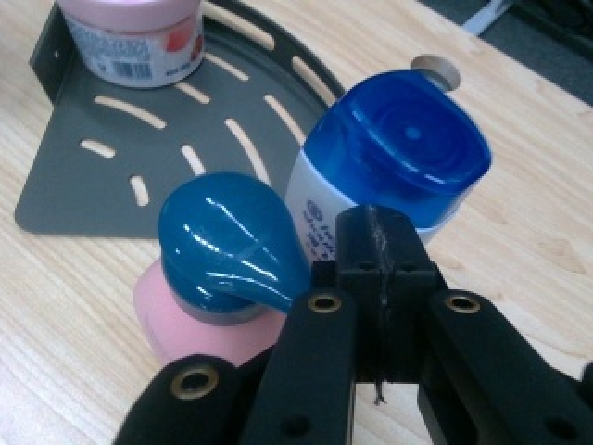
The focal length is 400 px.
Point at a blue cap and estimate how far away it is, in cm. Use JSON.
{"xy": [397, 147], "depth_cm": 10.2}
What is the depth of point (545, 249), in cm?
30.3
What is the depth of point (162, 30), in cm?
26.5
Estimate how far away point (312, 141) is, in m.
0.131
